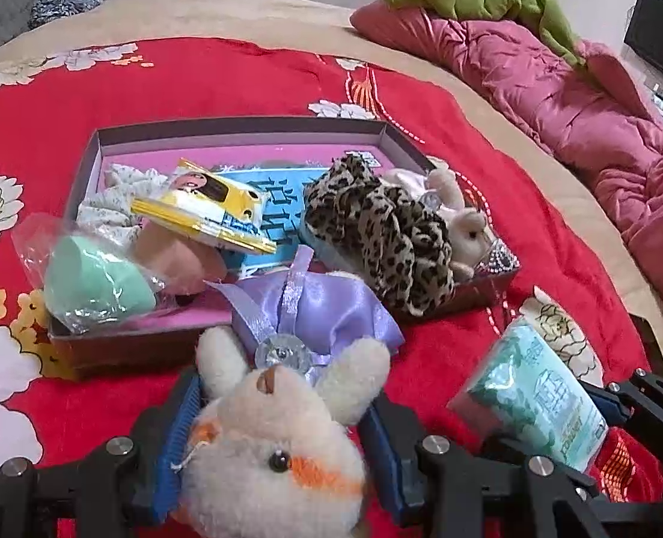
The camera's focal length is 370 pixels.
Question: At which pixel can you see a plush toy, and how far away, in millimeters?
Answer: <276, 466>, 74mm

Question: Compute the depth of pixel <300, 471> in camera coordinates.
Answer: around 75mm

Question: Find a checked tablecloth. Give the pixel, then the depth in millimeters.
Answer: I'd need a view that shows the checked tablecloth, and this one doesn't.

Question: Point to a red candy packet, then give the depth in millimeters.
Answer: I don't see the red candy packet anywhere in the frame.

